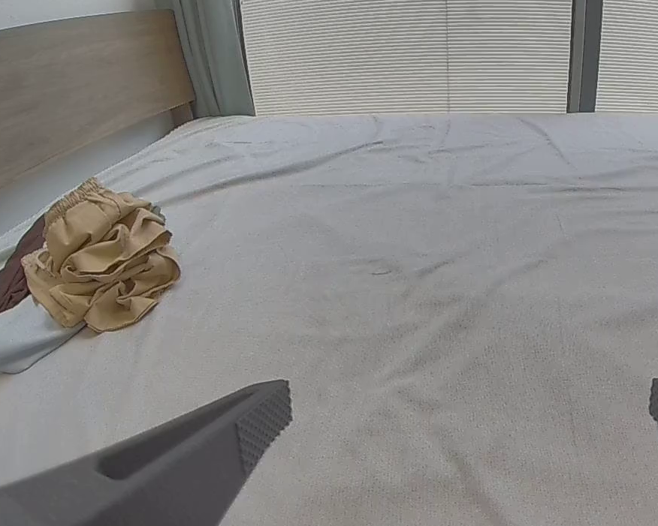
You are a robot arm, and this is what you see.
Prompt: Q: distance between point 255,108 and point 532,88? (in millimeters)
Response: Just about 1173 millimetres.

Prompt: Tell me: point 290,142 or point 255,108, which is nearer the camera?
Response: Point 290,142 is the nearer one.

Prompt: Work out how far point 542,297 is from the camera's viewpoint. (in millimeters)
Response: Roughly 446 millimetres from the viewpoint.

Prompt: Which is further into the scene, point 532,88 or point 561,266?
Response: Point 532,88, by depth.

